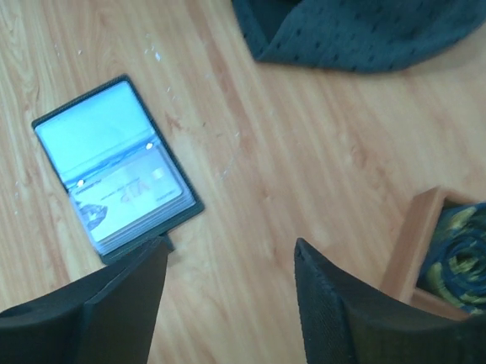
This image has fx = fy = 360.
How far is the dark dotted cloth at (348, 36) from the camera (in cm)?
33.7
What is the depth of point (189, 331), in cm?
31.3
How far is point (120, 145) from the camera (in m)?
0.336
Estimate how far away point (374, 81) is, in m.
0.366
